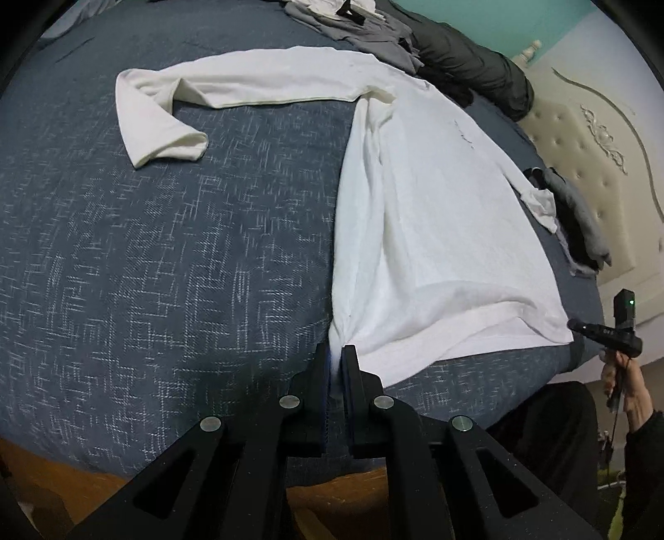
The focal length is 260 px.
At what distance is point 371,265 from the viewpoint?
0.18 metres

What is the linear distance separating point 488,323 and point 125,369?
0.30m

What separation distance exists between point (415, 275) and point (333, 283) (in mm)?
79

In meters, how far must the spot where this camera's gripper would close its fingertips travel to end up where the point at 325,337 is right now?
0.03

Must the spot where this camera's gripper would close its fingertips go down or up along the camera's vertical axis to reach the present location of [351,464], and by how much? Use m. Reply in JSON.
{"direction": "down", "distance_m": 0.082}

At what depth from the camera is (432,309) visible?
0.19 meters

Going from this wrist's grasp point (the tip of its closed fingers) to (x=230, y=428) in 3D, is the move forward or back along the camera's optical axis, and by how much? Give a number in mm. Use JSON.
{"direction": "back", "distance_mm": 67}

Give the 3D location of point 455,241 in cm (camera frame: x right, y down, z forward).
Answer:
(13.1, -4.4, 25.3)

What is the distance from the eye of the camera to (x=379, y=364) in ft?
0.52

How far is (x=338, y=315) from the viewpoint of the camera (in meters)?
0.15

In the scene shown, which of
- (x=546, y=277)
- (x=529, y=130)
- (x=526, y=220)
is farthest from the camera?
(x=529, y=130)

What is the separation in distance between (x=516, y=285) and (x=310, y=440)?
342mm

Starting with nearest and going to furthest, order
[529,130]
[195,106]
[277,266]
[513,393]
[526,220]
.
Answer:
[277,266]
[195,106]
[513,393]
[526,220]
[529,130]

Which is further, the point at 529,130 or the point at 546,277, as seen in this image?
the point at 529,130

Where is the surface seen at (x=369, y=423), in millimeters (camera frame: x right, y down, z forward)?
(11, 44, 70)

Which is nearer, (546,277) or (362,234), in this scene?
(362,234)

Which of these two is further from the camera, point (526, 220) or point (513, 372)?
point (526, 220)

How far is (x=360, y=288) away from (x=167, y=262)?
12.4 centimetres

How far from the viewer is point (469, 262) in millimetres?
250

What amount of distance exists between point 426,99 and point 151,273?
58.5 cm

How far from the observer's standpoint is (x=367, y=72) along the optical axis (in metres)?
0.34

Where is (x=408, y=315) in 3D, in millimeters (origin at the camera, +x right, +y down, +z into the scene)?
(52, 23, 173)

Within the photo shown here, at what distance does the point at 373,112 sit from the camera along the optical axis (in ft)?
0.93

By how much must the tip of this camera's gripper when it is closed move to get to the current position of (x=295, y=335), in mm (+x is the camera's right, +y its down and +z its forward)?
(-23, -3, 22)

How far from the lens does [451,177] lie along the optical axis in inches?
12.23

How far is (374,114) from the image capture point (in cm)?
28.3

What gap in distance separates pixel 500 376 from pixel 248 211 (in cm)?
28.5
